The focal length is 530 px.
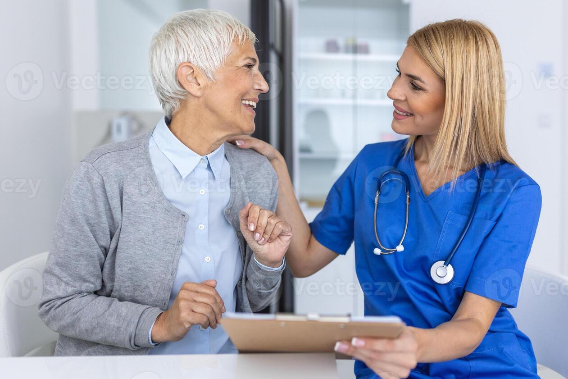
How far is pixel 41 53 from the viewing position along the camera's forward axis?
2.49 meters

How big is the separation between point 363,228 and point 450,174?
0.24 metres

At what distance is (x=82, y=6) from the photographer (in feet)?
9.77

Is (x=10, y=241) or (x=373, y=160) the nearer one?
(x=373, y=160)

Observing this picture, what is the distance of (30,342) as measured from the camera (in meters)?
1.19

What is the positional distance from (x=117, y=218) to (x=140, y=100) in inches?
77.5

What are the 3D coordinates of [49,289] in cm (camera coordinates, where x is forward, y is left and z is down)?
(110, 49, 21)

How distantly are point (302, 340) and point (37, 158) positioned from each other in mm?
2013

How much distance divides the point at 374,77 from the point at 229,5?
3.40 ft

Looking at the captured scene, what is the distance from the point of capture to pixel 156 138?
128cm

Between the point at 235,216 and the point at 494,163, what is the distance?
24.8 inches

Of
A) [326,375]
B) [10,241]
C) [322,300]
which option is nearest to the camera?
[326,375]

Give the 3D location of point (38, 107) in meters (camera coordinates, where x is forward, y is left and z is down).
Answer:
(2.41, 1.11, -0.37)

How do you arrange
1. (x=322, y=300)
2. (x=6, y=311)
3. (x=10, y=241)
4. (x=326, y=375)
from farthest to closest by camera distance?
(x=322, y=300) → (x=10, y=241) → (x=6, y=311) → (x=326, y=375)

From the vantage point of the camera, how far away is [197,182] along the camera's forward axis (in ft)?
4.18

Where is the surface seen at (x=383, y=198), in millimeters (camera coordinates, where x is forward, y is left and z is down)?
(1267, -240, 23)

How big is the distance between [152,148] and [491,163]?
0.80m

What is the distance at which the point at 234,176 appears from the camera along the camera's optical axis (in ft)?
4.33

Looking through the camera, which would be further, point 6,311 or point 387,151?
point 387,151

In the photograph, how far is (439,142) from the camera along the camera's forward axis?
121cm

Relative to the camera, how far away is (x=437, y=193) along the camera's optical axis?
3.96ft

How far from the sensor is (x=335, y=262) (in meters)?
3.08

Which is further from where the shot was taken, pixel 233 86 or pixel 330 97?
pixel 330 97
